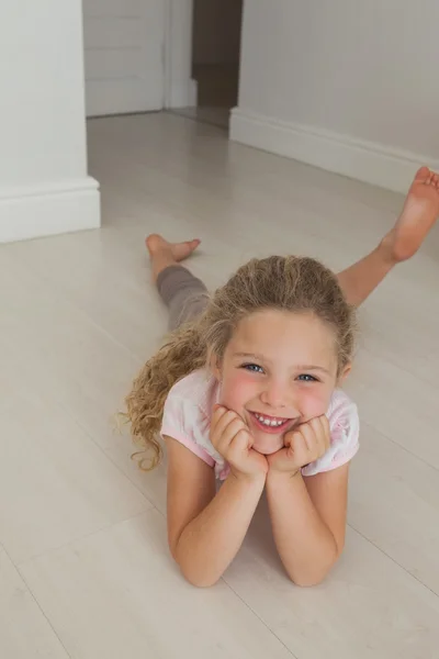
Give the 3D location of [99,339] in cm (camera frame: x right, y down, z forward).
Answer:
(-23, 2, 143)

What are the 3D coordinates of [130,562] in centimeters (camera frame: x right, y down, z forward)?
(-11, 28, 89)

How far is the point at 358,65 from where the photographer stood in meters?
2.65

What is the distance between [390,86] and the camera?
2.56 metres

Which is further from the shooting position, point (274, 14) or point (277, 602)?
point (274, 14)

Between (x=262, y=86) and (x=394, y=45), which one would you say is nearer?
(x=394, y=45)

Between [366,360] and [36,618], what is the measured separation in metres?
0.80

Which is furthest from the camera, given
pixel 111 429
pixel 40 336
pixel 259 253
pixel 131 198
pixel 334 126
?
pixel 334 126

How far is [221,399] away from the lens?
0.84 metres

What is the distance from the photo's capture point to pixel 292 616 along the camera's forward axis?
2.70ft

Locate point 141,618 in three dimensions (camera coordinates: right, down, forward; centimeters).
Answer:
(-8, 31, 81)

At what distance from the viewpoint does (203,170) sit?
275 centimetres

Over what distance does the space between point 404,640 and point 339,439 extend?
225 millimetres

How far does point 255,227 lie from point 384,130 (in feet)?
2.59

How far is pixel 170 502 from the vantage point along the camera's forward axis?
0.89 metres

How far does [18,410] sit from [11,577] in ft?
1.23

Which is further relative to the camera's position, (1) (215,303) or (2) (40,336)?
(2) (40,336)

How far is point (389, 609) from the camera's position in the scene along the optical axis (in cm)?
84

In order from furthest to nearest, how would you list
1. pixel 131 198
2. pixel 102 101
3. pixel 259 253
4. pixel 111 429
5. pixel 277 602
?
pixel 102 101 > pixel 131 198 > pixel 259 253 > pixel 111 429 > pixel 277 602

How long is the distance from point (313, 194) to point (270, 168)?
379 millimetres

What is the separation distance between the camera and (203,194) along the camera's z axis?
8.05 ft

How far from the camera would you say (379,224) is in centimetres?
223

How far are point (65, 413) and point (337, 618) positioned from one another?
555 millimetres
